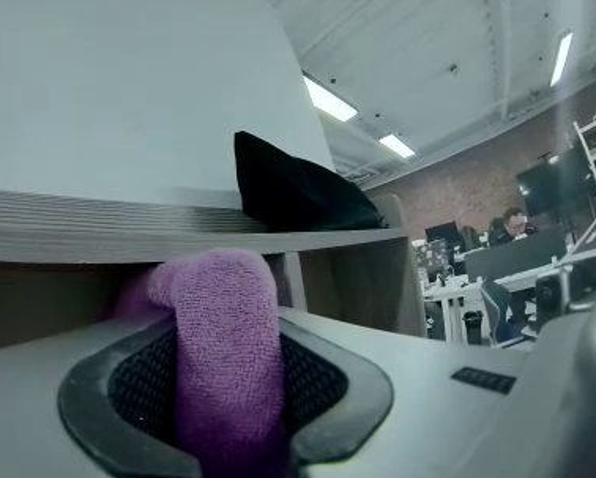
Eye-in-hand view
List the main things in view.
Purple cloth, black item, shelf, desks, monitors, seated person

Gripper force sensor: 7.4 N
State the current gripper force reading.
7.4 N

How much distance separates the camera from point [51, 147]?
12.9 centimetres

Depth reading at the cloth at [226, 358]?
8.1 centimetres

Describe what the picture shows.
A fuzzy purple cloth hangs by a gripper in front of a wooden shelf with a black item on top, while a person sits at a desk in the office behind.

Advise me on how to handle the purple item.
Grip it gently; it's soft and bends easily

